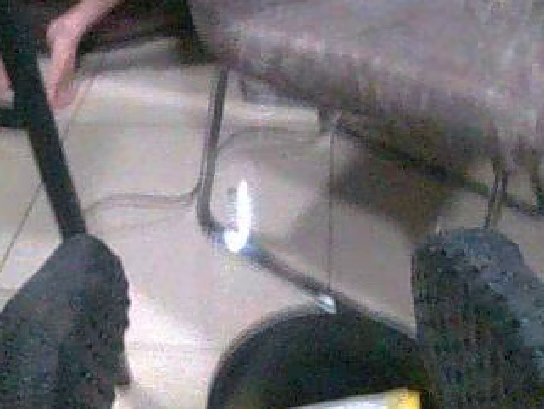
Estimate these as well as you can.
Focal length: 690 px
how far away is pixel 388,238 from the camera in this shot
115.0 centimeters

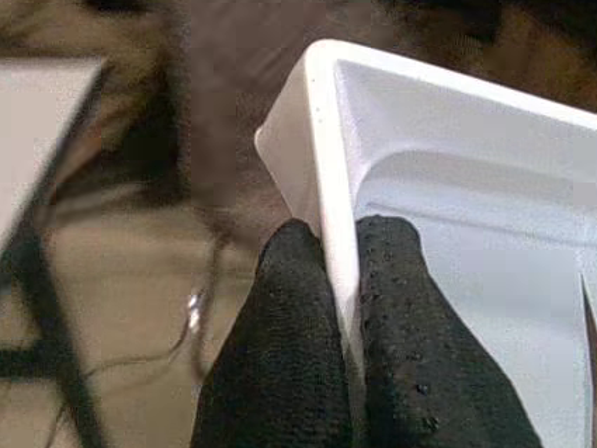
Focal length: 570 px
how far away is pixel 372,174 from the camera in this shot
12.2 centimeters

